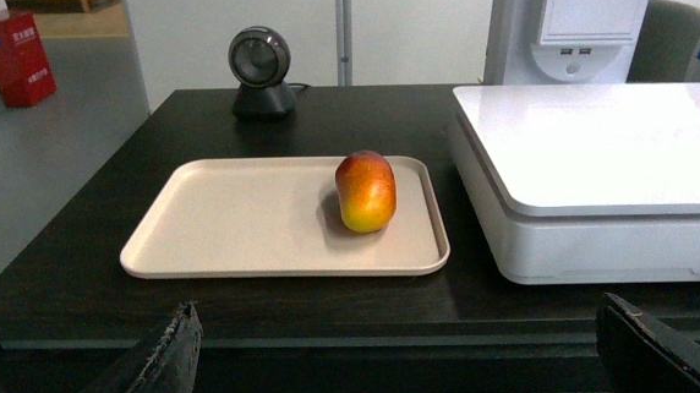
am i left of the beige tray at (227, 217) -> no
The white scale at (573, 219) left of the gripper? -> no
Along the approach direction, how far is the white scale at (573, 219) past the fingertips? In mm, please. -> 239
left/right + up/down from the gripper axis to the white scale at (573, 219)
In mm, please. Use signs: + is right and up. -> 161, -132
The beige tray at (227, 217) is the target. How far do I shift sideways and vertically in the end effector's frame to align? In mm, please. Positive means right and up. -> -137, -207
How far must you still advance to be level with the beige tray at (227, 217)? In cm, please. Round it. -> 36
